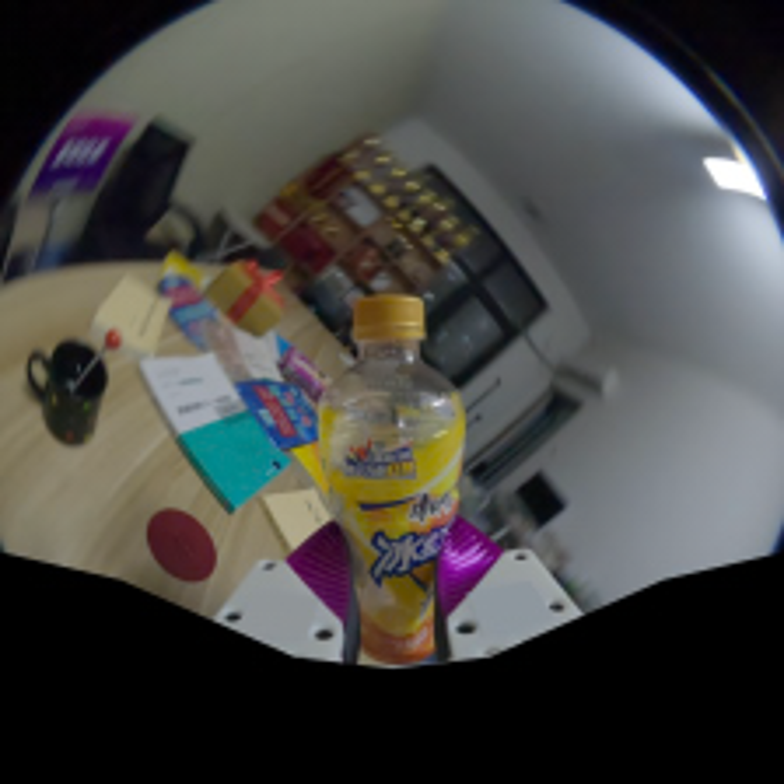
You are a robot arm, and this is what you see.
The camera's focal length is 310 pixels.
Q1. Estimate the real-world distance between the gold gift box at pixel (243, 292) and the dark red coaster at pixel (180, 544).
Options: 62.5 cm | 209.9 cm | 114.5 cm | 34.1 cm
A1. 62.5 cm

